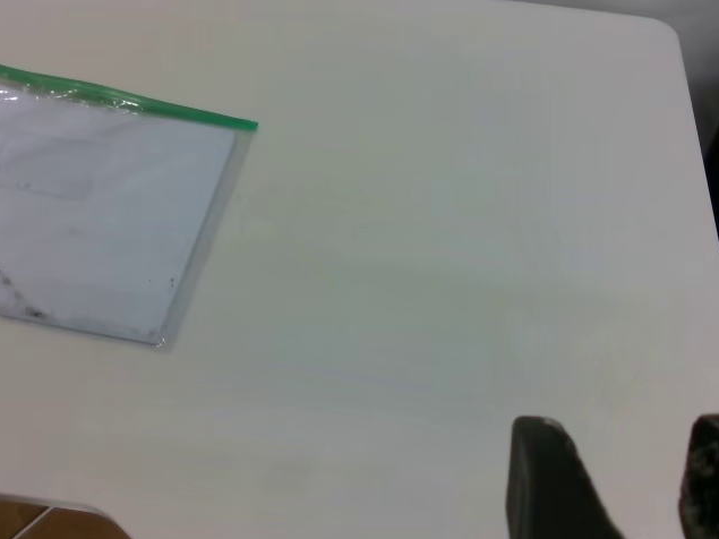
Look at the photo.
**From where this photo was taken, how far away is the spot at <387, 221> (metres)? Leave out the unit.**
0.573

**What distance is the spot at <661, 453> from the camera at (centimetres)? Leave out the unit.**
48.0

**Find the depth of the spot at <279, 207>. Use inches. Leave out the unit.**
22.6

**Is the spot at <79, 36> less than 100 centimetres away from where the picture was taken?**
yes

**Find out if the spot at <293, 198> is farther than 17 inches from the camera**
yes

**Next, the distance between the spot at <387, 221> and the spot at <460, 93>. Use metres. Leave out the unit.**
0.168

